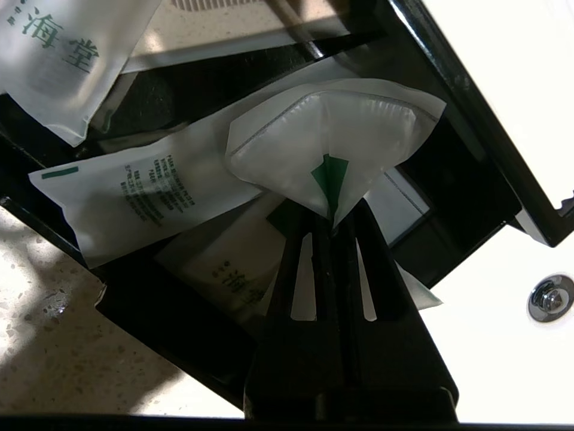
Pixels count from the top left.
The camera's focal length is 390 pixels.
**Can you tell how far the surface at (486,172) is from the camera? No need to be exact.**
It's roughly 13 cm from the lens.

**Which object lies further away from the lens, the surface at (538,48) or the surface at (137,121)?**
The surface at (137,121), it's more distant.

**What's the 3D distance the surface at (44,160) to the surface at (538,48)? No need to be exact.**
Looks like 17 cm.

**Depth to the surface at (83,152), please. No need to be exact.**
15 cm from the camera.

**Looking at this photo, what's the depth of the surface at (44,25)? No need to be exact.**
That's 11 cm.

**Checking: how far is the surface at (44,160) from my camera right now? No need to be exact.**
It's 14 cm away.

**Depth reading at the surface at (273,205)? No need to be exact.**
Roughly 15 cm from the viewpoint.

